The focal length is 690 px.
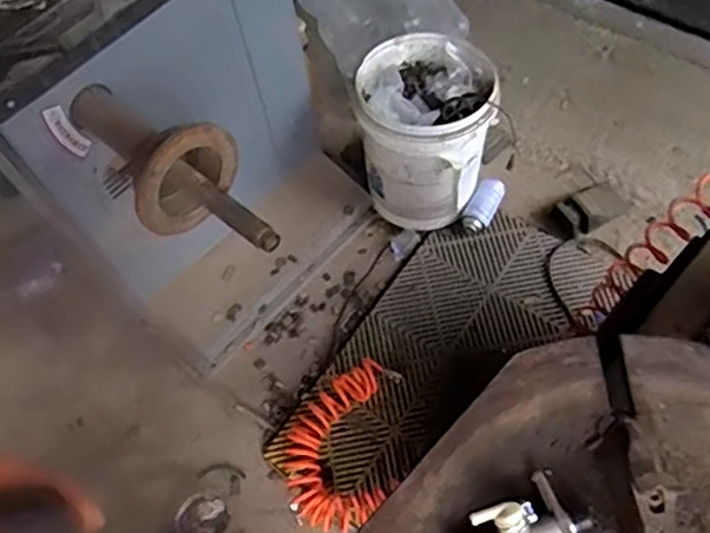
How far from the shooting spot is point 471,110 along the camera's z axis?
136.4 centimetres

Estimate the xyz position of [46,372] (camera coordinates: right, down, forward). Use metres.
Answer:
(-0.647, 0.221, 1.452)

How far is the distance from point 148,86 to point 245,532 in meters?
0.81

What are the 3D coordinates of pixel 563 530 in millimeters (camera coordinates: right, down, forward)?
(195, 246, 647)

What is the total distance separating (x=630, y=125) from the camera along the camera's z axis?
1730mm

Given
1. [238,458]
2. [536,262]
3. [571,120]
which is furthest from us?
[571,120]

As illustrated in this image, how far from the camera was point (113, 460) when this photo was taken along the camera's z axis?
137.5 cm

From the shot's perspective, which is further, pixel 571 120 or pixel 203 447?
pixel 571 120

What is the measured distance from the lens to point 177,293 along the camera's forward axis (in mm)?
1483

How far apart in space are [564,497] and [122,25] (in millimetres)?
855

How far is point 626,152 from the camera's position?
1.69m

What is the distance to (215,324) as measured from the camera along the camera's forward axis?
1452 millimetres

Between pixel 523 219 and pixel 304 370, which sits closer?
pixel 304 370

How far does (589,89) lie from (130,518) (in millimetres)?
1485

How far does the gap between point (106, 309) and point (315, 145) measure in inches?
23.89

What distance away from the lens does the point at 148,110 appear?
116.9 cm

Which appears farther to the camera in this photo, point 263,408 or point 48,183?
point 263,408

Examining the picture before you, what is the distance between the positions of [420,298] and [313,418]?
352mm

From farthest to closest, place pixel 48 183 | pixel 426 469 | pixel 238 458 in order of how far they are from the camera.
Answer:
pixel 238 458 > pixel 48 183 > pixel 426 469

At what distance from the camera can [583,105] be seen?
177.5 centimetres

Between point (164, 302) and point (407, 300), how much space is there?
520mm

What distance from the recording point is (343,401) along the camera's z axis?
1.34 meters

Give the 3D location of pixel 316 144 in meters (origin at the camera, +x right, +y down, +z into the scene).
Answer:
(-0.092, -0.293, 1.664)
